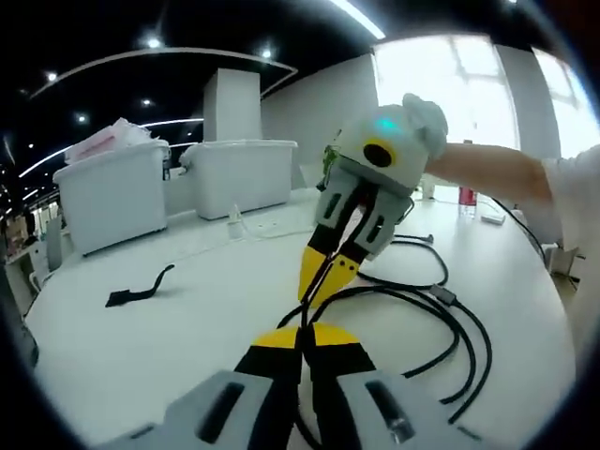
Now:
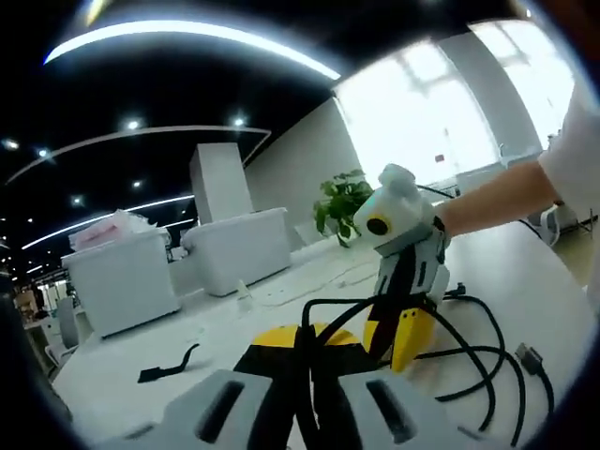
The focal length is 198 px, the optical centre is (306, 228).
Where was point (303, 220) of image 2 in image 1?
[309, 162]
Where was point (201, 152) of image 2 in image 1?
[220, 77]
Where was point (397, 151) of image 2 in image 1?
hidden
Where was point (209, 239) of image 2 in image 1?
[209, 158]
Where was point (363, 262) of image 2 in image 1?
hidden
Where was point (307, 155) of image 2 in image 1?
[328, 100]
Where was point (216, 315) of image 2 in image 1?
[201, 238]
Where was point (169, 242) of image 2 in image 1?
[168, 157]
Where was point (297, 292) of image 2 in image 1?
[290, 228]
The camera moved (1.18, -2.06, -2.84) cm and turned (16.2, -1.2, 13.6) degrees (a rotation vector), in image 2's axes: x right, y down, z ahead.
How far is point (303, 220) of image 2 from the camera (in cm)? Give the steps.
Same point in image 1: (309, 162)
Lens distortion: small
With the camera's turn undone = (309, 162) rotated by (-16.2, 1.2, -13.6) degrees = (304, 220)
Parallax in x = 304 - 303 = 1 px, too small to triangulate
Depth ≈ 339.9 cm
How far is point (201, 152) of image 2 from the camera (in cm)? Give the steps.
Same point in image 1: (220, 77)
Lens distortion: too large to triangulate
Depth ≈ 258.0 cm
